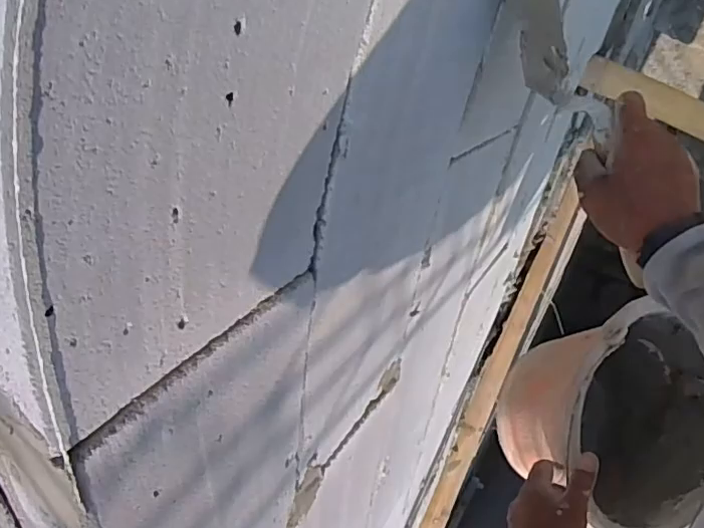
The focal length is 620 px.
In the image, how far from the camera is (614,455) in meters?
0.727

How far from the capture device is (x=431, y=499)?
116.6 centimetres

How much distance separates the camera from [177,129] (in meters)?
0.218

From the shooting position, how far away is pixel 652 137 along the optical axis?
383 mm

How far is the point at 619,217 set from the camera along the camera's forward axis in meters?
0.383

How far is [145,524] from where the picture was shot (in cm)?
28.7

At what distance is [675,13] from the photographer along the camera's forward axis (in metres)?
1.661

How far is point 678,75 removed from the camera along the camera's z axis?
1880 mm

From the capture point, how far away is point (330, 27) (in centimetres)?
27.4
